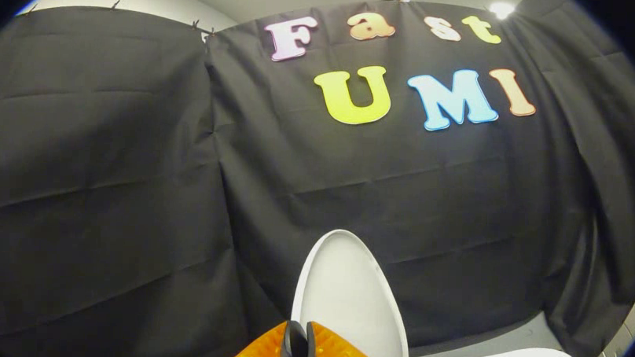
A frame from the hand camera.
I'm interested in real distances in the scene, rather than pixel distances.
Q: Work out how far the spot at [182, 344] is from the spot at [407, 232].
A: roughly 100.8 centimeters
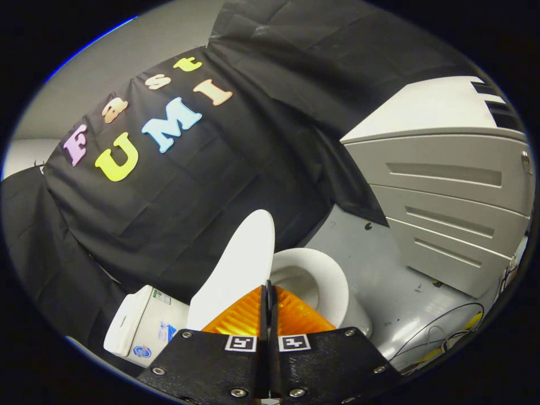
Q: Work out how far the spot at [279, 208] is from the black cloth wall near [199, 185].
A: roughly 52.9 centimeters
